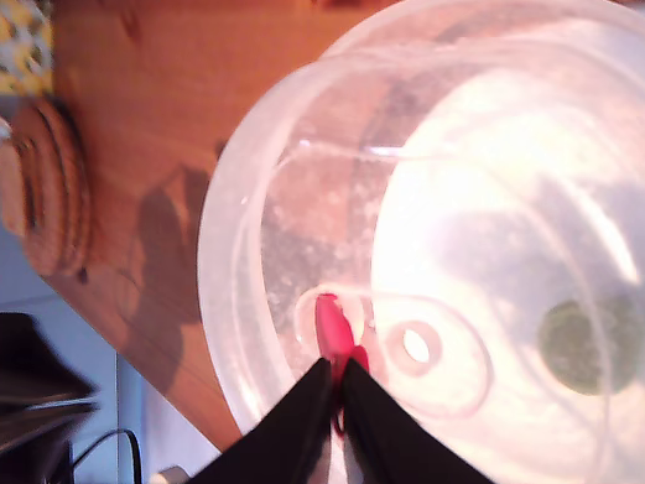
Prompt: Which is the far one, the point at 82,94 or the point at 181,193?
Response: point at 82,94

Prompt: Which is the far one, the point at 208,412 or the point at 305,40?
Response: point at 208,412

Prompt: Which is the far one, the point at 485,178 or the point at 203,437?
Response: point at 203,437

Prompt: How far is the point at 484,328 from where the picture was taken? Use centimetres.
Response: 23.4

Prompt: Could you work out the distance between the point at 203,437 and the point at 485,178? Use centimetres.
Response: 34.4

